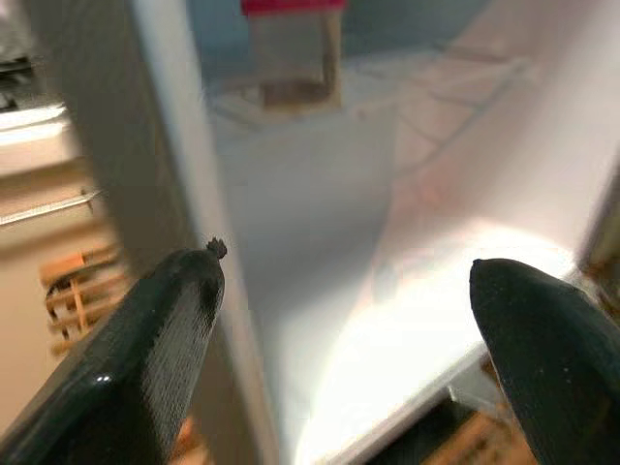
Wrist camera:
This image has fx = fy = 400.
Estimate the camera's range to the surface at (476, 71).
~0.406 meters
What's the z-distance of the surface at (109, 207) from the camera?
~0.112 meters
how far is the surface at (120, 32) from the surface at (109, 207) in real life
~0.046 meters
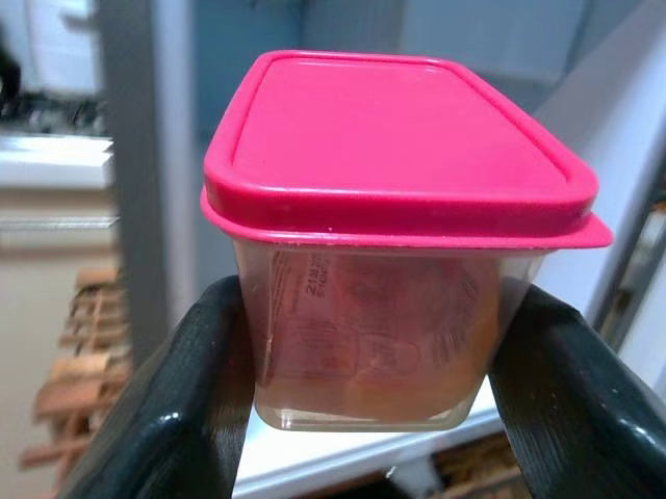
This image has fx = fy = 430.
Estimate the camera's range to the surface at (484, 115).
~0.096 meters
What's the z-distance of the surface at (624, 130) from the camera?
~0.350 meters
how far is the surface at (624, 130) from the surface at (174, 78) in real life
~0.352 meters
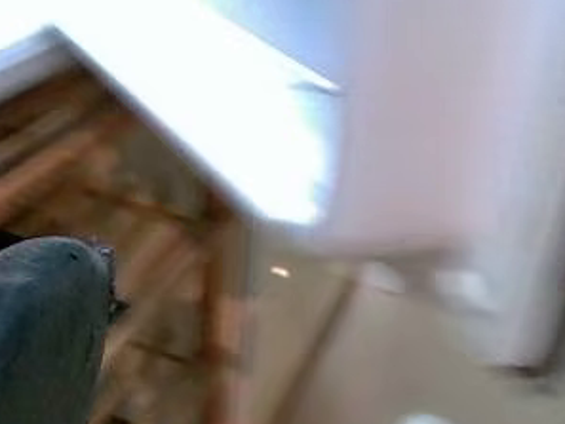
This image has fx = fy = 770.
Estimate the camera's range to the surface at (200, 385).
~0.816 meters
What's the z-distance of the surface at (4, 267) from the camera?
~0.082 meters
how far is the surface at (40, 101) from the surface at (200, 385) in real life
~0.425 meters
